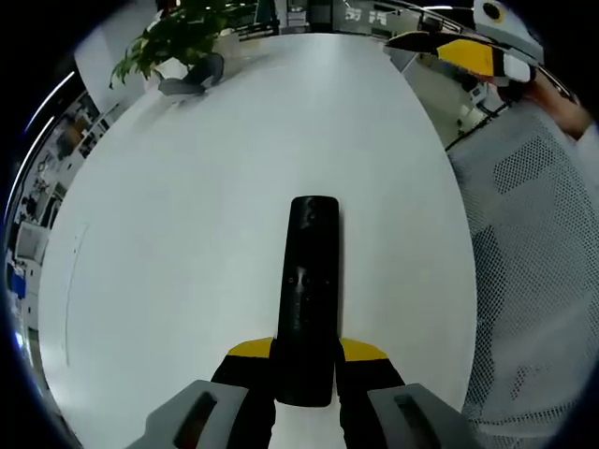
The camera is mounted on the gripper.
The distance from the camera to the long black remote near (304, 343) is 9.9cm.
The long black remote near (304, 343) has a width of 3.3cm.
